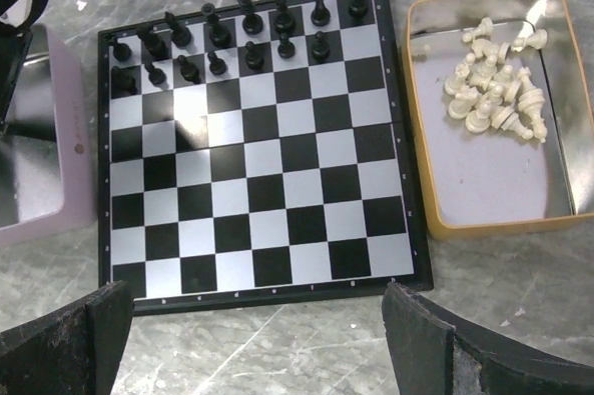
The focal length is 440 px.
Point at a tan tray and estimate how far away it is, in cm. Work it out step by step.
Location: (505, 184)
Edge pixels: (413, 126), (588, 99)
Size in pixels = √((588 − 413)² + (126 − 99)²) = 177 px
Actual size ≈ 13.0 cm
Distance = focal length × actual size ÷ size in pixels = 440 × 13.0 ÷ 177 = 32.3 cm
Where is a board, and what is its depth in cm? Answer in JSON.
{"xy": [260, 212], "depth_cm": 36.9}
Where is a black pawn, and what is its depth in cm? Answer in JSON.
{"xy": [216, 64], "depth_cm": 39.5}
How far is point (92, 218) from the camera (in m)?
0.404
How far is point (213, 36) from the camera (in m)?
0.400
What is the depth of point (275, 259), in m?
0.360
